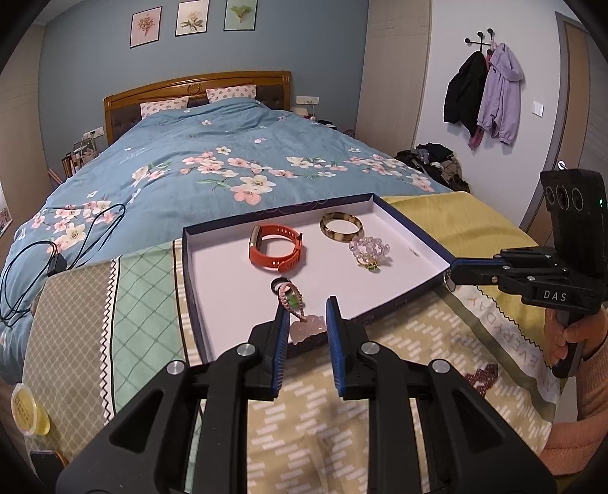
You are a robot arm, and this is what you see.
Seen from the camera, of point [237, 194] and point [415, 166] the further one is point [415, 166].
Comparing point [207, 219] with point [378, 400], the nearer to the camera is point [378, 400].
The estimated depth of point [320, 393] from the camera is 16.0 cm.
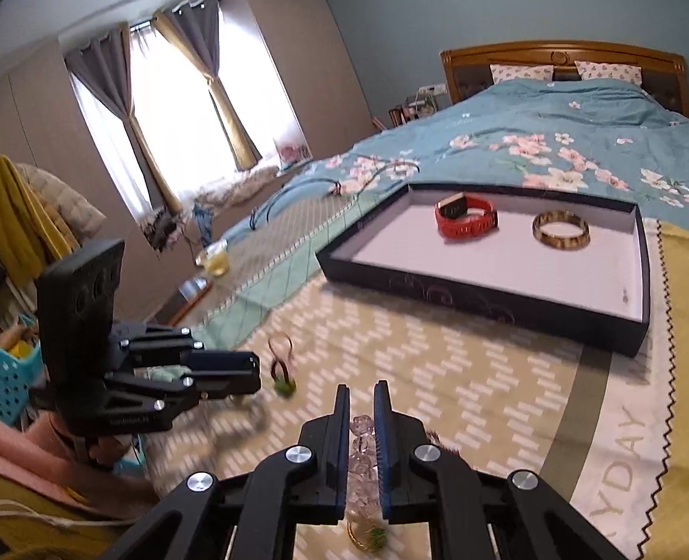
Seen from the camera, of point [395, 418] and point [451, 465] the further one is point [395, 418].
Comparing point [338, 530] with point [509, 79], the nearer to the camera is point [338, 530].
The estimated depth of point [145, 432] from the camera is 14.3 cm.
